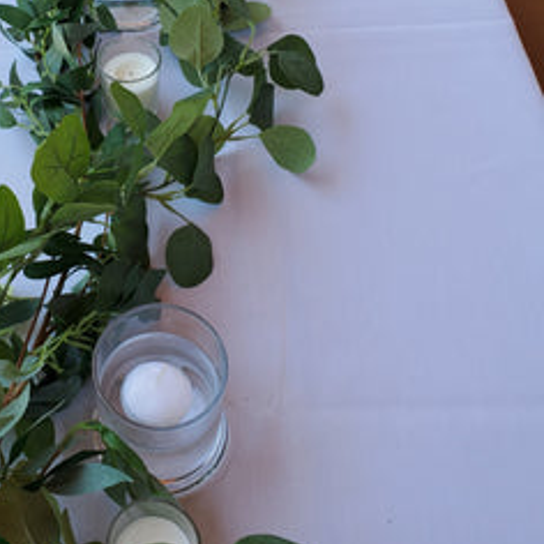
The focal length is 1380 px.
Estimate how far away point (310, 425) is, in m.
1.00
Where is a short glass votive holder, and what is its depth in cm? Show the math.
Position in the image: (164, 390)
Edges: (139, 307), (192, 489)
Apparent span = sqrt((192 - 139)^2 + (489 - 307)^2) = 190 px
Real span ≈ 13.3 cm
Distance from the camera = focal length * real span / apparent span = 1380 * 13.3 / 190 = 96.6 cm
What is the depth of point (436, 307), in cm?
106.0
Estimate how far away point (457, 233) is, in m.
1.10
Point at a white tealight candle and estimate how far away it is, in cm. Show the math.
Position in the image: (150, 535)
Edges: (116, 538), (185, 533)
Apparent span = sqrt((185 - 116)^2 + (538 - 533)^2) = 69 px
Real span ≈ 4.6 cm
Distance from the camera = focal length * real span / apparent span = 1380 * 4.6 / 69 = 92.0 cm
